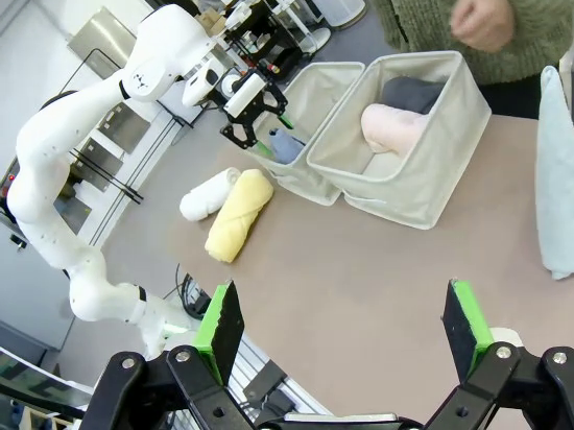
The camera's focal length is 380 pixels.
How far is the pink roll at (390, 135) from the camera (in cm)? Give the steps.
Actual size ≈ 8.3 cm
Edges: (387, 150), (397, 108)
Size in the image = sqrt((397 - 387)^2 + (150 - 108)^2) = 43 px
Distance from the camera = focal length * actual size / size in the image = 380 * 8.3 / 43 = 73.3 cm
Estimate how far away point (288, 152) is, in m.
0.714
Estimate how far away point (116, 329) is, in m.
2.878
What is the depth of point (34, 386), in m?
0.684
